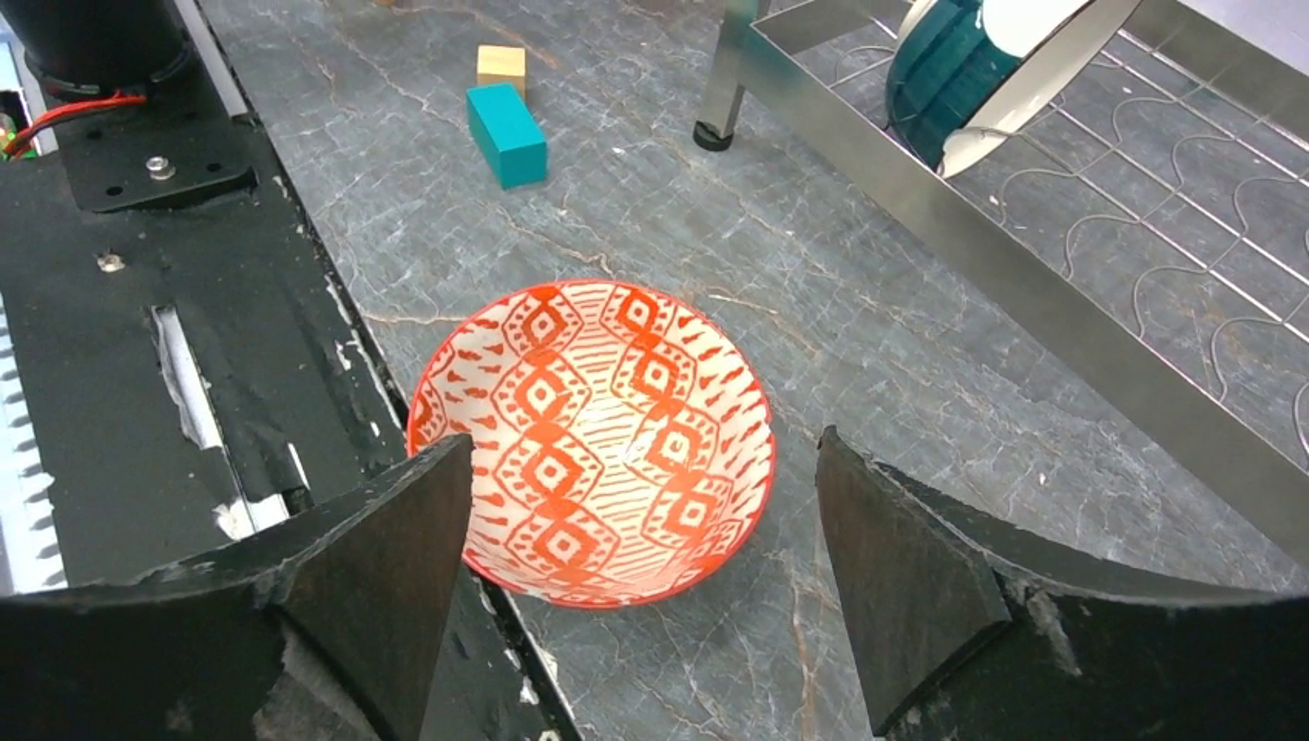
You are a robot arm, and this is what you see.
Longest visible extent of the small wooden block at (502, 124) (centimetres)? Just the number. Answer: 5.6
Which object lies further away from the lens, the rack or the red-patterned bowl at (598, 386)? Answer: rack
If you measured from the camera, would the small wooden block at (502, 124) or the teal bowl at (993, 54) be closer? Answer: teal bowl
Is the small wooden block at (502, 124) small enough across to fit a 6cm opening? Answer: yes
